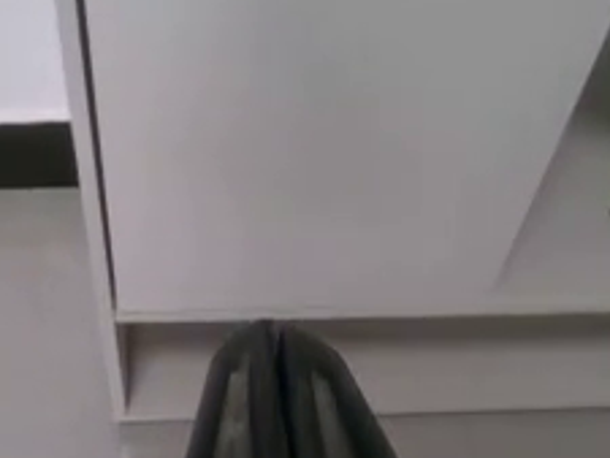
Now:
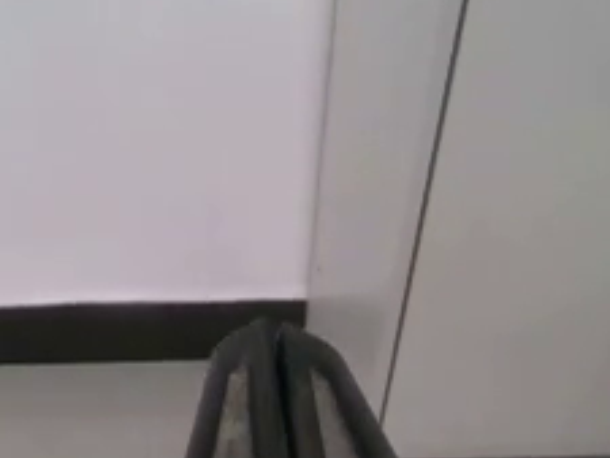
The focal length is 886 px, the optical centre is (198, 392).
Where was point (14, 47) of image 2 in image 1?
out of view
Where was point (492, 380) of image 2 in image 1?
[220, 236]
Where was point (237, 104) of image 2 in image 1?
out of view
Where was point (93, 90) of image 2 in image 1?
out of view
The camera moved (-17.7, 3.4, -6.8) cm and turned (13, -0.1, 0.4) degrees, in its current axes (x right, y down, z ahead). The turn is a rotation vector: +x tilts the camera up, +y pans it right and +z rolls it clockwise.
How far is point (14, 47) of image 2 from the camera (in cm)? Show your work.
Match in image 1: out of view, so can't triangulate
Depth ≈ 66.7 cm
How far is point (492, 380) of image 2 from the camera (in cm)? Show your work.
Match in image 1: (220, 236)
Lens distortion: small
Corrected for the turn = (220, 236) rotated by (-13, 0.1, -0.4) degrees = (221, 438)
Shift in x = 221 - 492 = -271 px
Pixels from centre = 221 - 198 = 23 px
Depth = (focal length × move right - pixels from centre × move ahead) / shift = (886 × (-17.7) - 23 × (-6.8)) / (-271) = (-15682.2 - (-156.4)) / (-271) = -15525.8 / (-271) = 57.3 cm
